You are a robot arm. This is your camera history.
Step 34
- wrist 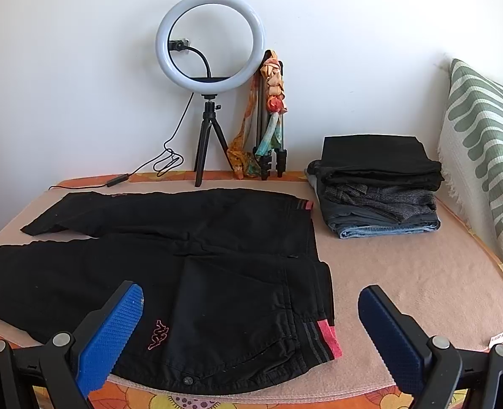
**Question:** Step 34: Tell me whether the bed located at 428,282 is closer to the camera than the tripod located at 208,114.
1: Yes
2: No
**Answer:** 1

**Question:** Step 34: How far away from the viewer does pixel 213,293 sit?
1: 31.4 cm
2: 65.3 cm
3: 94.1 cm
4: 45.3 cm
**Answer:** 1

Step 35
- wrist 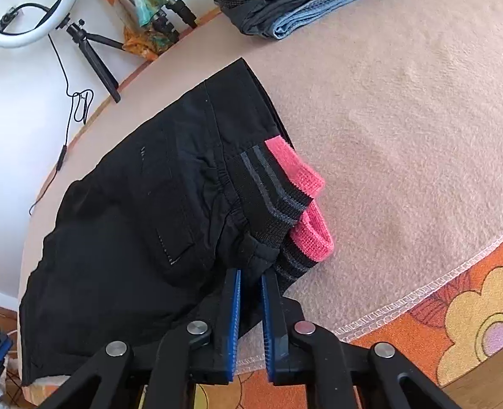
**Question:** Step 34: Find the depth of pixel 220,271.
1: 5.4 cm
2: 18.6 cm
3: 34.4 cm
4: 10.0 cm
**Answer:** 3

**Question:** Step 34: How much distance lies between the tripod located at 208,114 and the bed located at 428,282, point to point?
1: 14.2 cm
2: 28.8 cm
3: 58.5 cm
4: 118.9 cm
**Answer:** 3

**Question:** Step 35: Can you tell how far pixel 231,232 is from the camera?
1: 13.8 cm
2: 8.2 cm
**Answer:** 1

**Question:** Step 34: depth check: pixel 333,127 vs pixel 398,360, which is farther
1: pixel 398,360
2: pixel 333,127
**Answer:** 2

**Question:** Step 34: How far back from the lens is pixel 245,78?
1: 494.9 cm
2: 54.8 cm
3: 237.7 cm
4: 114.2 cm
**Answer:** 2

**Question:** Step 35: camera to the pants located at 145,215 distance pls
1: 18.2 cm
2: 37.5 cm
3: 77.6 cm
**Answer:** 1

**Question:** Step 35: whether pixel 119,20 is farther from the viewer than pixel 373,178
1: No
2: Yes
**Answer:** 2

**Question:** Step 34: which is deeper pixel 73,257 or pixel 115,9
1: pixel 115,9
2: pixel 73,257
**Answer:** 1

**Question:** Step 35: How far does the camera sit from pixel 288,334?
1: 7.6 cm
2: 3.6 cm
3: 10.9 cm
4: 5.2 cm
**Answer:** 1

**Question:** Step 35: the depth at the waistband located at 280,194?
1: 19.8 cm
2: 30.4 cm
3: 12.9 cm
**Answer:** 3

